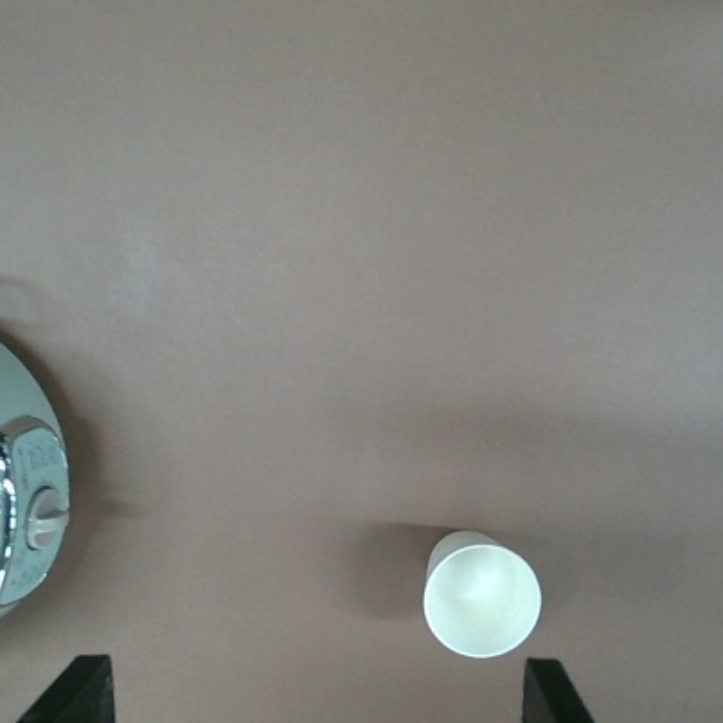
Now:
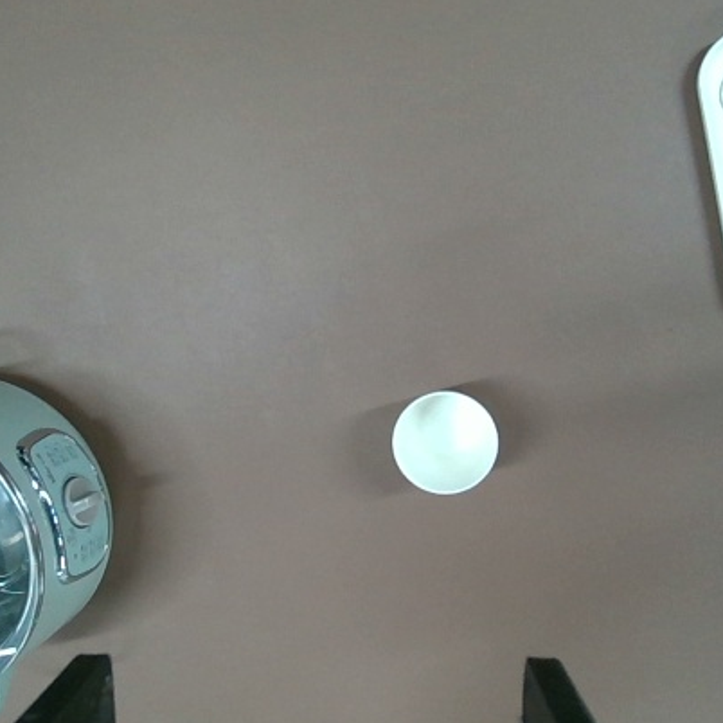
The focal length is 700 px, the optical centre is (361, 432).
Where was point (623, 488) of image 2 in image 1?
[612, 692]
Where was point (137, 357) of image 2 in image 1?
[161, 369]
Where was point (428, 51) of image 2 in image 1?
[594, 193]
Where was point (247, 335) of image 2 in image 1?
[294, 395]
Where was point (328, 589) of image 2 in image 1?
[269, 696]
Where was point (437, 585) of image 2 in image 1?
out of view
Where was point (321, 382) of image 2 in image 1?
[353, 474]
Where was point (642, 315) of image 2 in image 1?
[694, 529]
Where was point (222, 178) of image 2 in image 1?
[336, 223]
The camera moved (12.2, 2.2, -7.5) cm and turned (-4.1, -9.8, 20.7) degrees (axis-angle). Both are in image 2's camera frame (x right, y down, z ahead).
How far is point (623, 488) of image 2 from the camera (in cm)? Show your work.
Match in image 1: (612, 692)
Lens distortion: small
Without the rotation = (612, 692) rotated by (4.1, 9.8, -20.7) degrees = (824, 524)
Parallax in x = 824 − 623 = 201 px
Pixels from centre = 824 − 361 = 463 px
Depth = (focal length × move right − pixels from centre × move ahead) ÷ parallax = (700 × 12.2 − 463 × (-7.5)) ÷ 201 = (8540 − (-3472.5)) ÷ 201 = 12012.5 ÷ 201 = 59.8 cm
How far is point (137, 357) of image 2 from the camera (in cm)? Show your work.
Match in image 1: (161, 369)
Lens distortion: small
Without the rotation = (161, 369) rotated by (4.1, 9.8, -20.7) degrees = (265, 374)
Parallax in x = 265 − 137 = 128 px
Pixels from centre = 265 − 361 = -96 px
Depth = (focal length × move right − pixels from centre × move ahead) ÷ parallax = (700 × 12.2 − (-96) × (-7.5)) ÷ 128 = (8540 − 720) ÷ 128 = 7820 ÷ 128 = 61.1 cm
